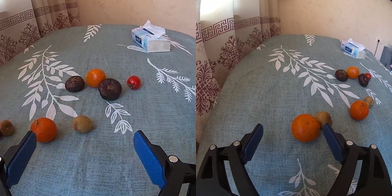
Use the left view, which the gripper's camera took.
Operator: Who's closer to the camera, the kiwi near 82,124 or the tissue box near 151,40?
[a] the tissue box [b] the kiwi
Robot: [b]
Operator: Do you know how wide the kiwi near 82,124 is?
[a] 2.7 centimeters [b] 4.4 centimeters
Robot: [a]
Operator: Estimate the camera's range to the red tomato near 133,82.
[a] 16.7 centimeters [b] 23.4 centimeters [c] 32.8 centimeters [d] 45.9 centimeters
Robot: [b]
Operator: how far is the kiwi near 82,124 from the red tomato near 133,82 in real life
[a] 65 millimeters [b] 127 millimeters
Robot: [b]
